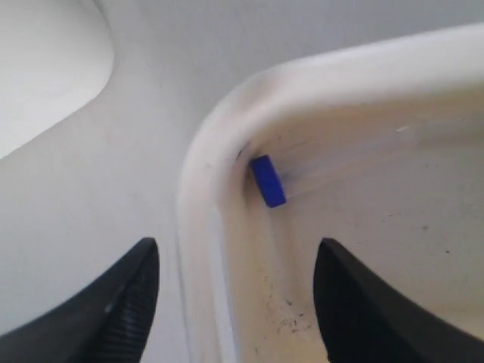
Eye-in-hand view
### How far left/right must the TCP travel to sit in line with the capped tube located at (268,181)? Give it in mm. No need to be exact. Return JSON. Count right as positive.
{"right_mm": 20}

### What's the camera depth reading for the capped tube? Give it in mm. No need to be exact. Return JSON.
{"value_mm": 244}

